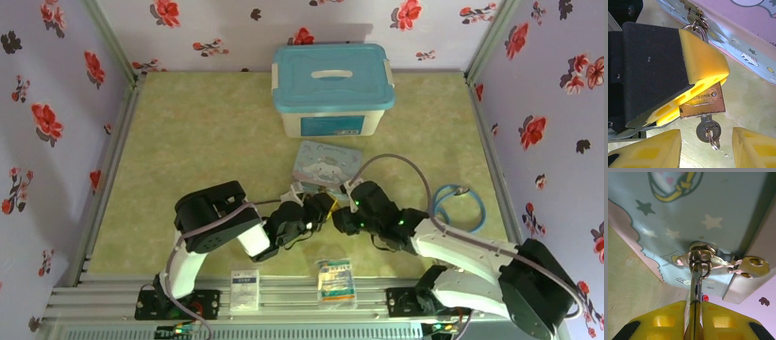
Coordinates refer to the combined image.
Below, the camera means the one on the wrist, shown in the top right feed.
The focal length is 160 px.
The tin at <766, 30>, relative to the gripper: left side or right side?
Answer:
Right.
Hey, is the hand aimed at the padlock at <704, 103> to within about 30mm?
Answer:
Yes.
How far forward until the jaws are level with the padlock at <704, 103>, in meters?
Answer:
Around 0.015m.
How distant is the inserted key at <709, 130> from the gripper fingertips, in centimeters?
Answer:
Around 0.7cm.
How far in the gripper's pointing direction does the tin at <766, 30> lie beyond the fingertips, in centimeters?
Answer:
Around 1.4cm.
